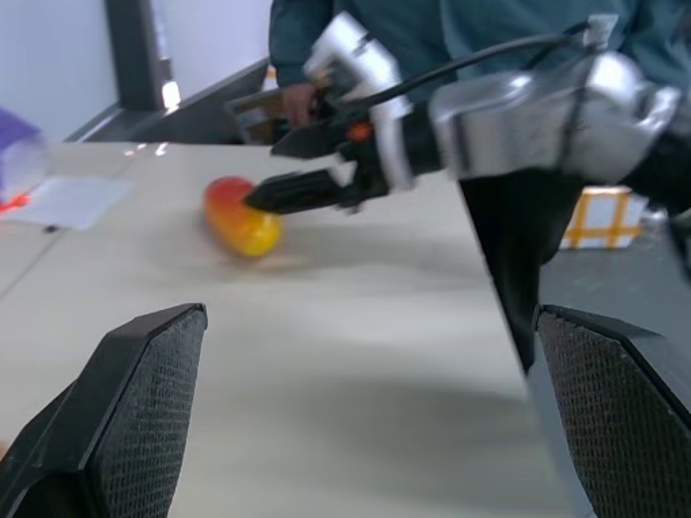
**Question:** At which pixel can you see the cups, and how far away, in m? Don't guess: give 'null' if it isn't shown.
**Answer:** null

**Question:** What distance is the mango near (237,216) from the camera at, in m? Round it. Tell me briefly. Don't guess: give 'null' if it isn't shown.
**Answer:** Roughly 0.44 metres from the viewpoint.

